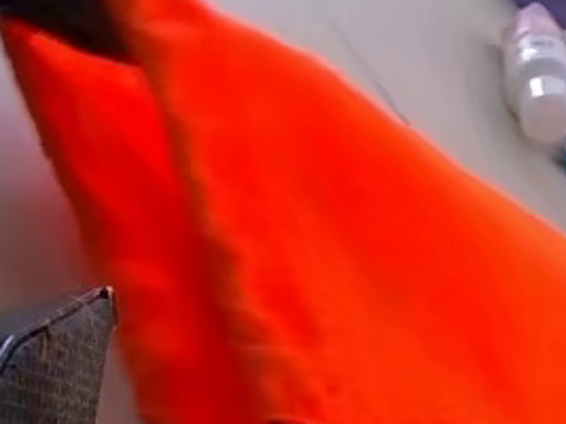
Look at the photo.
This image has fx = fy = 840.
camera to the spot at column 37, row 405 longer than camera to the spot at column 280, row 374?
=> no
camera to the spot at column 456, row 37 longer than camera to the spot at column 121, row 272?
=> yes
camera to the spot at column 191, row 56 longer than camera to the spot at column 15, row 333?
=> yes
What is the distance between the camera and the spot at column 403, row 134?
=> 18cm
